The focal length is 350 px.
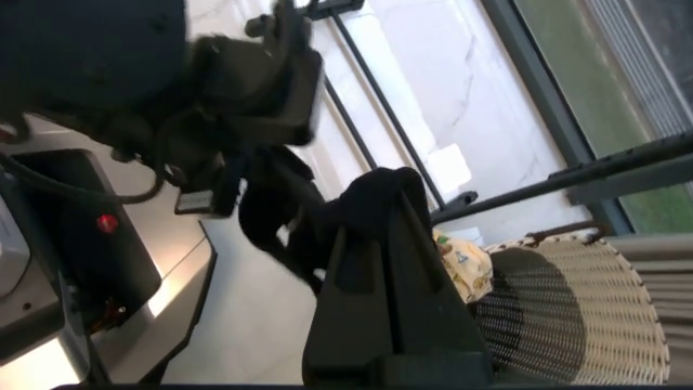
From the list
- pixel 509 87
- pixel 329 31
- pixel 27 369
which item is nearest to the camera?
pixel 27 369

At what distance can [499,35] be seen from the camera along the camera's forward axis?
1.288 meters

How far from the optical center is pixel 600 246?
0.635m

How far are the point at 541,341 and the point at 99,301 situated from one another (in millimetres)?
955

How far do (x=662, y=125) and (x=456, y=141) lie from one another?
622mm

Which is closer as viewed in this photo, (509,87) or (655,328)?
(655,328)

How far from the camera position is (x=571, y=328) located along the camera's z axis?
0.796 metres

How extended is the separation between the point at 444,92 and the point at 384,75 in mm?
218

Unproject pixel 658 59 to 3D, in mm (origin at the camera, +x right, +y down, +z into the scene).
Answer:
(917, -405, 1014)

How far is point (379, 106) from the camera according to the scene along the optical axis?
1.059m

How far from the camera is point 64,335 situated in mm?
335

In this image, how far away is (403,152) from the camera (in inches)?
41.55

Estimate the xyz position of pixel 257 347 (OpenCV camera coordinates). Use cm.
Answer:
(-20.9, 35.5, 82.4)

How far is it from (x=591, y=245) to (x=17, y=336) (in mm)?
827

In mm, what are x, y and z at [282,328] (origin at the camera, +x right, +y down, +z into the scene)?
(-155, 321, 850)

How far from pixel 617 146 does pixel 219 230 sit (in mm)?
1313

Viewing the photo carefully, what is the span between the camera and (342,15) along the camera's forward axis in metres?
1.081

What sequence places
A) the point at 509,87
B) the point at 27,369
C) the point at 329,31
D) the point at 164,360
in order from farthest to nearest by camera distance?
the point at 509,87, the point at 329,31, the point at 164,360, the point at 27,369

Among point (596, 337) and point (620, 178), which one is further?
point (620, 178)

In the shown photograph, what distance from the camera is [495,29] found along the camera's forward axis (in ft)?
4.251

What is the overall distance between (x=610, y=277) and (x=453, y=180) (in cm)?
50.1

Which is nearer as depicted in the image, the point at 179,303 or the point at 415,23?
the point at 179,303

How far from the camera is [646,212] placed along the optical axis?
3.922 ft
